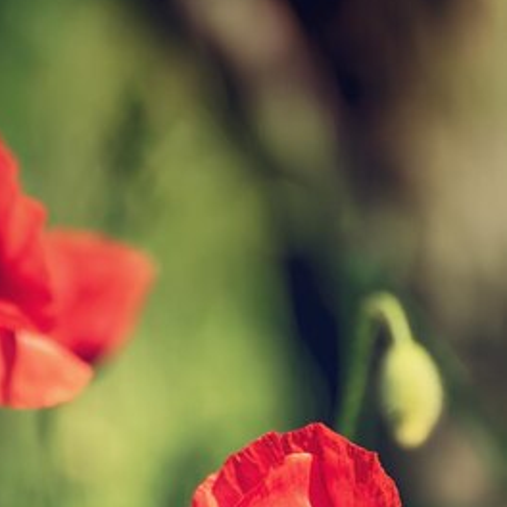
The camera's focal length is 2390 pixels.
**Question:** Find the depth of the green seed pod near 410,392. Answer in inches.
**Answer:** 19.1 in or so.

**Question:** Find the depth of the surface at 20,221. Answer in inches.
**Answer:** 18.1 in or so.

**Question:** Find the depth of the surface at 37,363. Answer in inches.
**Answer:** 17.8 in or so.

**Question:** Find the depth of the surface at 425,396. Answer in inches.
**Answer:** 19.1 in or so.

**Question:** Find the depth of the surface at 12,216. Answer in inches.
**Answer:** 18.1 in or so.

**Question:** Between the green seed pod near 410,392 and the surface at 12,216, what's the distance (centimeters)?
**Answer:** Roughly 9.0 cm in a straight line.

